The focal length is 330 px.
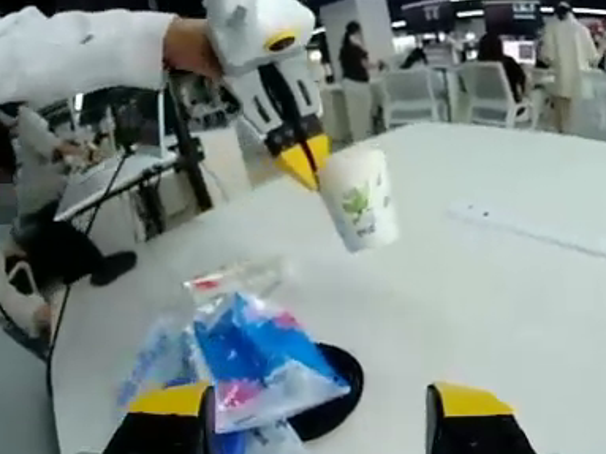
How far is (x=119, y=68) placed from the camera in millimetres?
272

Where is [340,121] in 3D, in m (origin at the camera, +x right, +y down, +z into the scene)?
(0.487, -1.378, 4.181)

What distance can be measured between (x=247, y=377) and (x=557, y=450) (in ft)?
0.74

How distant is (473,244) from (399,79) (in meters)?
2.78

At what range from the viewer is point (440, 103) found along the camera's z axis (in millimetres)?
2749

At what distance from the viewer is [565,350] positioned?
20.2 cm

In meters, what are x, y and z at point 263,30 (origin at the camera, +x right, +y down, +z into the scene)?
(-0.029, -0.143, 0.213)

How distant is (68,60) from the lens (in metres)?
0.24

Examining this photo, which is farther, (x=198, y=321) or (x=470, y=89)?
(x=470, y=89)

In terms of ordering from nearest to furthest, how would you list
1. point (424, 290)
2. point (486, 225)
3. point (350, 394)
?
point (350, 394), point (424, 290), point (486, 225)

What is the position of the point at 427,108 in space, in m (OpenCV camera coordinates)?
(1.090, -1.051, 2.674)

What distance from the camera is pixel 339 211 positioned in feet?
0.98

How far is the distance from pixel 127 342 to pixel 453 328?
1.195 ft

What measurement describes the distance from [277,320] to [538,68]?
3.41 m

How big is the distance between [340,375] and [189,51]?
31.6cm

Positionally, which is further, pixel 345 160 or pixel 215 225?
pixel 215 225

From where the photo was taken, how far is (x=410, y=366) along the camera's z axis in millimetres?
248

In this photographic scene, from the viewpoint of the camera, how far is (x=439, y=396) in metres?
0.09

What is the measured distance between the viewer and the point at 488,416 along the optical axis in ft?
0.24

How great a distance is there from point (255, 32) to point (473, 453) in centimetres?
26.2

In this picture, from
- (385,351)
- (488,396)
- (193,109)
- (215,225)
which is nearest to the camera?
(488,396)

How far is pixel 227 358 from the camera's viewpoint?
0.790 feet

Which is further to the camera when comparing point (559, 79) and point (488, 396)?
point (559, 79)
